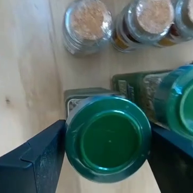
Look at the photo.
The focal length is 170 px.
Straight-line range from the fingertips to the green-lidded spice jar @ (107, 136): 2.5 cm.
